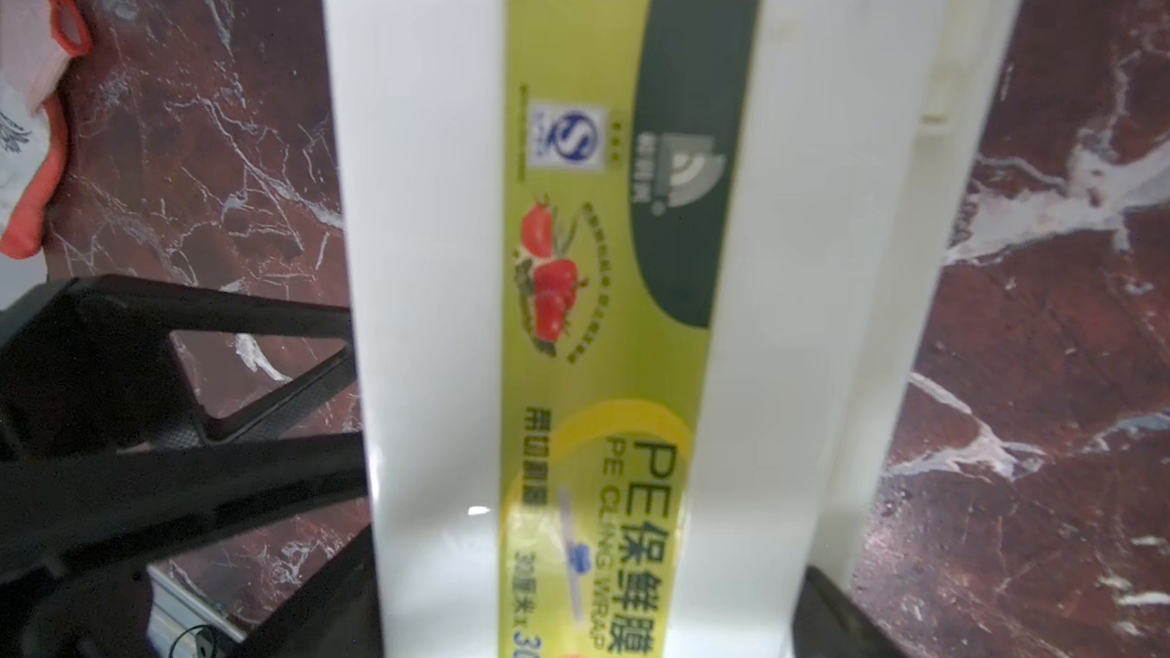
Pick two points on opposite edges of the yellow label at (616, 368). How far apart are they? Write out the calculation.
Actual span ≈ 3.1 cm
Edge pixels: (502, 365), (704, 371)
Span in the image = √((704 − 502)² + (371 − 365)²) = 202 px
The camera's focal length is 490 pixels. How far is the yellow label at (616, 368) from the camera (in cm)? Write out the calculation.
Distance from the camera = focal length × actual span / span in the image = 490 × 3.1 / 202 = 7.5 cm
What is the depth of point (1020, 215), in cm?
13.0
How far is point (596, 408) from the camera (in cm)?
7.6
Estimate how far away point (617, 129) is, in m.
0.066
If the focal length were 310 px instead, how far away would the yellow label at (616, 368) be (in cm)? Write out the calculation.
Distance from the camera = focal length × actual span / span in the image = 310 × 3.1 / 202 = 4.8 cm
